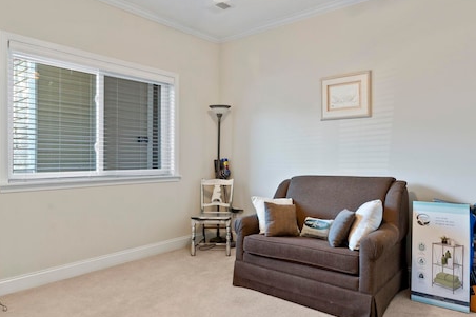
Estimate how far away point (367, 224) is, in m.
2.484
